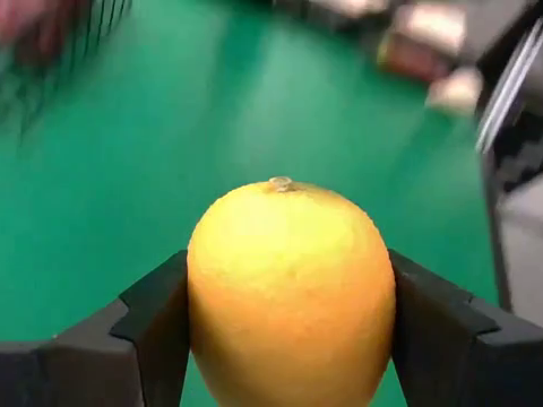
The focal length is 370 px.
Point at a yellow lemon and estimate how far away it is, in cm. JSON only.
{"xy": [291, 271], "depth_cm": 7.7}
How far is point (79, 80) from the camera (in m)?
0.394
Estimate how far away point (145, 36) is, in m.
0.447
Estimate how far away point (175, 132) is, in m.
0.391
